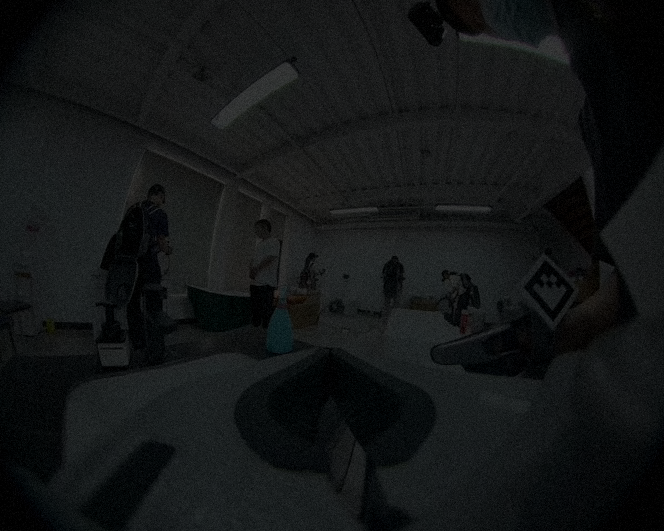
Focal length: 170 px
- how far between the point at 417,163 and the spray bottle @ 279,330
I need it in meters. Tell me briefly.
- roughly 3.14 metres
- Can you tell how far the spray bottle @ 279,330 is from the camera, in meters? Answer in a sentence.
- The depth is 0.47 metres.
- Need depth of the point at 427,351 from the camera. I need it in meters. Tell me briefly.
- Close to 1.15 metres.
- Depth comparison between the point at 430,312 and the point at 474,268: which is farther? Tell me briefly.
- the point at 474,268
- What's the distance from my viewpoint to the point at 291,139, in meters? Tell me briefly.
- Roughly 1.88 metres from the viewpoint.
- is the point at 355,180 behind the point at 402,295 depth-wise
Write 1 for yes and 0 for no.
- 0
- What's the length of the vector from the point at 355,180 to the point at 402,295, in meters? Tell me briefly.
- Estimated: 3.19 metres.
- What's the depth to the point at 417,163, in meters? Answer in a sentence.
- Its depth is about 2.38 metres.
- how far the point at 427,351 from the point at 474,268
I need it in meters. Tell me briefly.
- About 4.02 metres apart.
